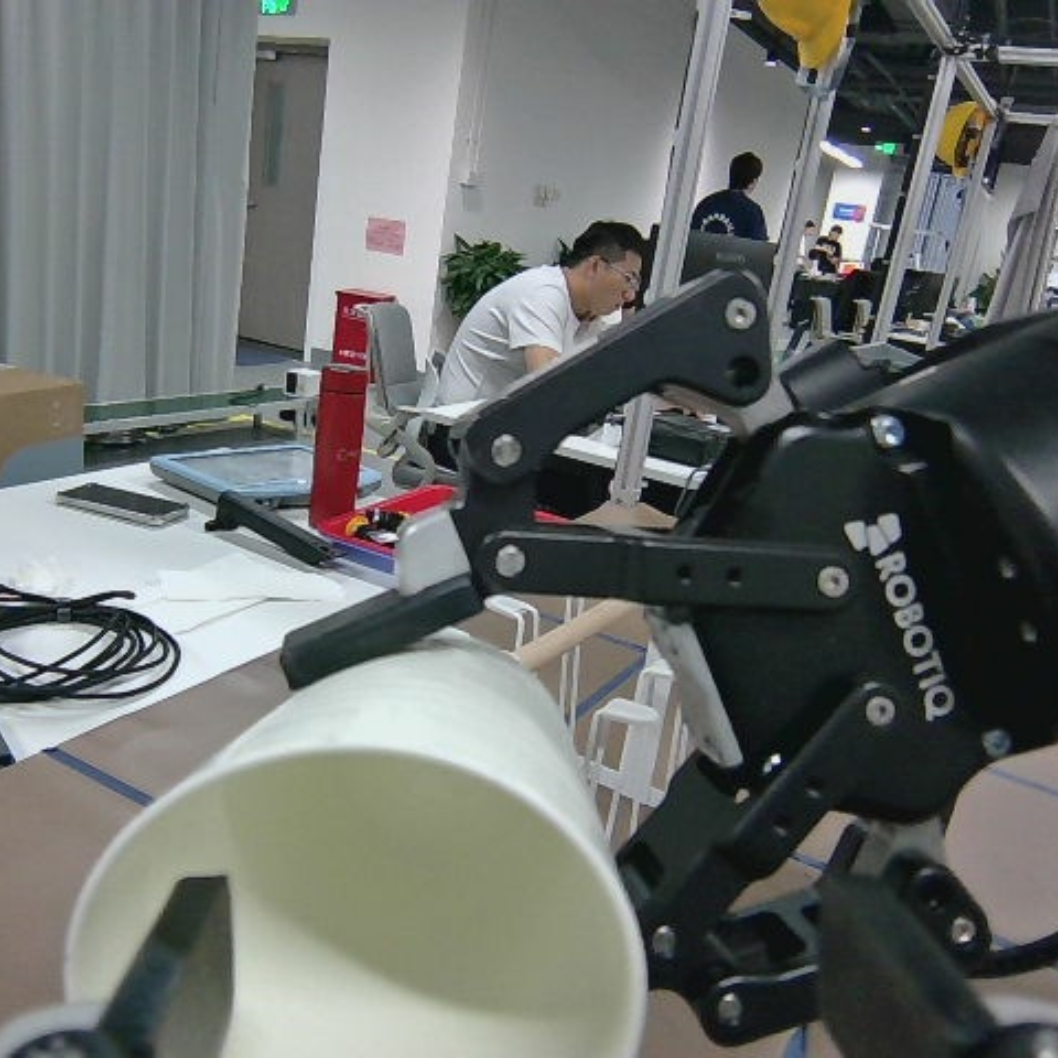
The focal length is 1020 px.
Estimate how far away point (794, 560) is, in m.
0.181
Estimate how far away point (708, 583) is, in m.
0.180
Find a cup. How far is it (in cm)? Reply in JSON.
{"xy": [400, 827], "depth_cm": 15.8}
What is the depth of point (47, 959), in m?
0.493
